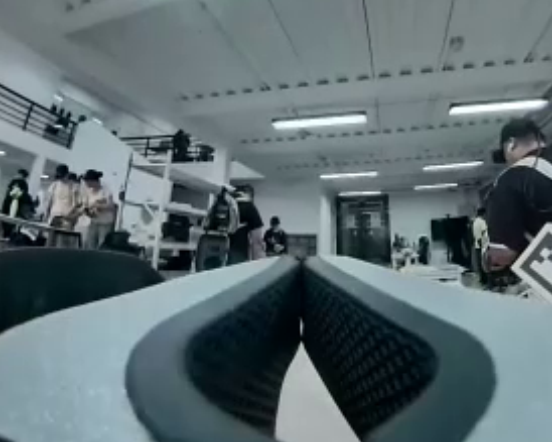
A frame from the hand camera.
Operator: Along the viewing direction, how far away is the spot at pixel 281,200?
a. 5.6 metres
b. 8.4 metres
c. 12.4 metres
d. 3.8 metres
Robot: a
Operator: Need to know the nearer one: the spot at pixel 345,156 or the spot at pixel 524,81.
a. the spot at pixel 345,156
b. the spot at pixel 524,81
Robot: b
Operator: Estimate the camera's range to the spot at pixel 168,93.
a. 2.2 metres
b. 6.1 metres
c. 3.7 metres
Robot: c
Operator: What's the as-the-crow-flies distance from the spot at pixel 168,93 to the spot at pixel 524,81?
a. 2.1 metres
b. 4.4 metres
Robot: b
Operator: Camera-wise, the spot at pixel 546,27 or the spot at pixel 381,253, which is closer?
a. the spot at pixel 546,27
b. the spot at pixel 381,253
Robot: a
